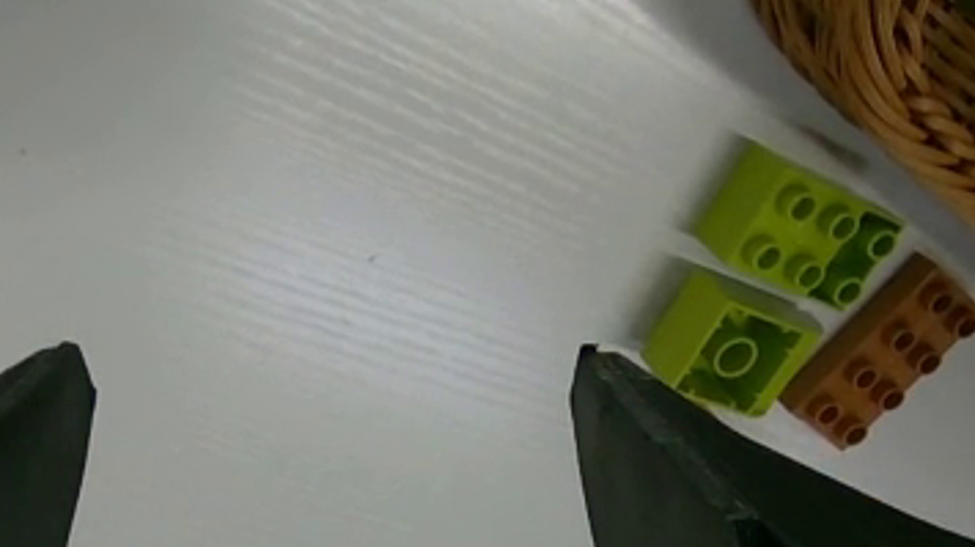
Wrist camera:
> Where should a robot be, right or left of the yellow-green lego @ (729, 344), to pull it away from the side edge of the picture it's nearest?
left
> Would cropping away the left half of this picture keep the yellow-green lego @ (729, 344) in view?
yes
